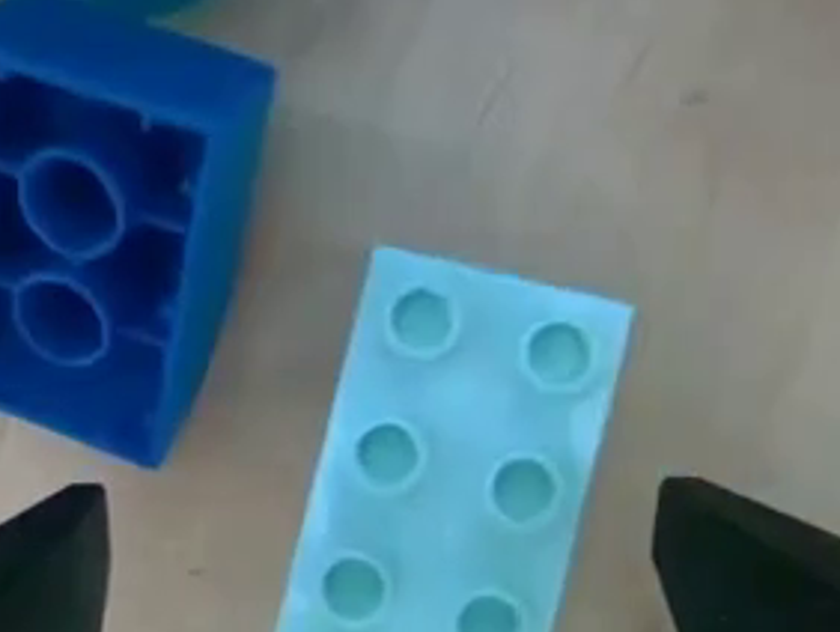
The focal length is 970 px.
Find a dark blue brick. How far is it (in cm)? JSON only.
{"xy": [84, 225], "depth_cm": 10.8}
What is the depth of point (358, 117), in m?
0.126
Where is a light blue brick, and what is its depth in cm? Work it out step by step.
Location: (451, 532)
Opposite edges: (310, 497), (570, 564)
Span in the image = √((570 − 310)² + (564 − 497)²) = 268 px
Physical span ≈ 3.1 cm
Depth = focal length × physical span / span in the image = 970 × 3.1 / 268 = 11.2 cm
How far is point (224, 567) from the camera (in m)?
0.128
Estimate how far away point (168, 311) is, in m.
0.108
